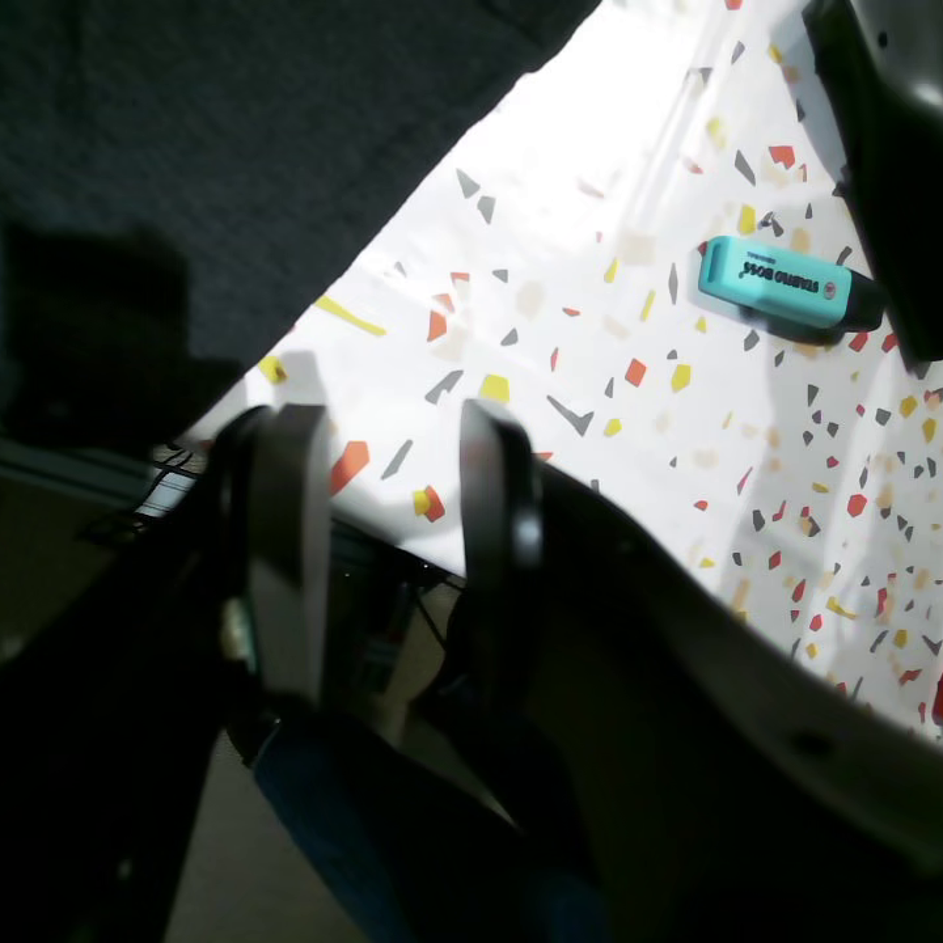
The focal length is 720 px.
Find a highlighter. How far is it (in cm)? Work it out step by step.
Pixel: (799, 290)
Opposite edges: (784, 319), (802, 256)
Span in the image = sqrt((802 - 784)**2 + (319 - 256)**2) = 66 px
True span ~ 2.6 cm
Distance = focal length * true span / span in the image = 720 * 2.6 / 66 = 28.4 cm
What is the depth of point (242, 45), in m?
0.195
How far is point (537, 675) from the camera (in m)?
0.091
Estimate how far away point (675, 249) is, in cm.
27.6
